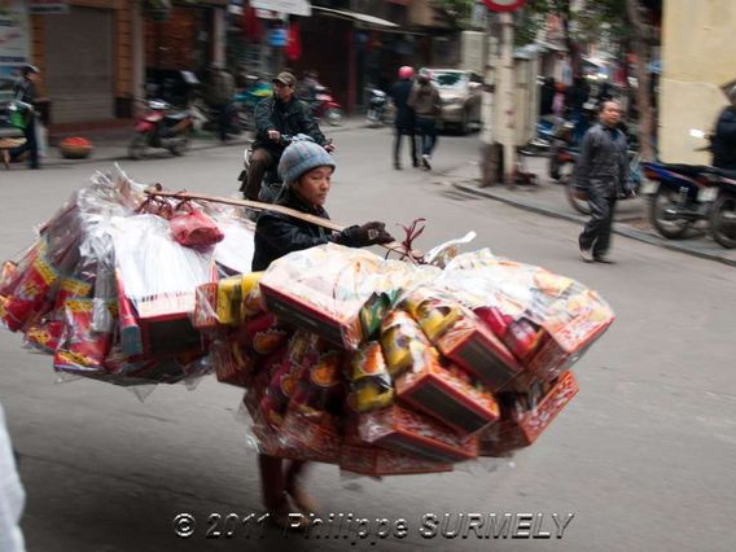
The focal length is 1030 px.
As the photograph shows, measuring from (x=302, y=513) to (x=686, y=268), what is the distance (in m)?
7.12

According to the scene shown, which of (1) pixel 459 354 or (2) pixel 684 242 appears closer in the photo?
(1) pixel 459 354

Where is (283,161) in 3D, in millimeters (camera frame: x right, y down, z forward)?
(-327, -442, 3958)

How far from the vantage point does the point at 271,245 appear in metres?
3.82

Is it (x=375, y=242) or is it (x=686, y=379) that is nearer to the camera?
(x=375, y=242)

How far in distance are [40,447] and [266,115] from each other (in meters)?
5.44

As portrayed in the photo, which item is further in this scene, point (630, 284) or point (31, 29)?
point (31, 29)

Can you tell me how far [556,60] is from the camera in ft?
120

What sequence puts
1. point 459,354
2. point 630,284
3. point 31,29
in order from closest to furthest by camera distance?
point 459,354
point 630,284
point 31,29

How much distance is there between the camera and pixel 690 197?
37.4 feet

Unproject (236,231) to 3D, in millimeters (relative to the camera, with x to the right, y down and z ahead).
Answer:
(-574, -195, 4490)

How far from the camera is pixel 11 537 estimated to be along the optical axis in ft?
6.24

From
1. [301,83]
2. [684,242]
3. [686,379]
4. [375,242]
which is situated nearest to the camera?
[375,242]

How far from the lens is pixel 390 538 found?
403 centimetres

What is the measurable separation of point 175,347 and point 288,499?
2.51ft

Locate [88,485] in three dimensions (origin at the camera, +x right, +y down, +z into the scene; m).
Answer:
(-1.19, 0.89, 4.38)

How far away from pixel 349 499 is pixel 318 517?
0.91ft

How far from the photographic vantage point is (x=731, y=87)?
13061 millimetres

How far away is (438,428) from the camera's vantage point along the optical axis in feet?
9.92

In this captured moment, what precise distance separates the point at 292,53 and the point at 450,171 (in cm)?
1012

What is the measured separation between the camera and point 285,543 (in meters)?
3.93

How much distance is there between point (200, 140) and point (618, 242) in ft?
41.3

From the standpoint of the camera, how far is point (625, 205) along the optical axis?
46.6ft
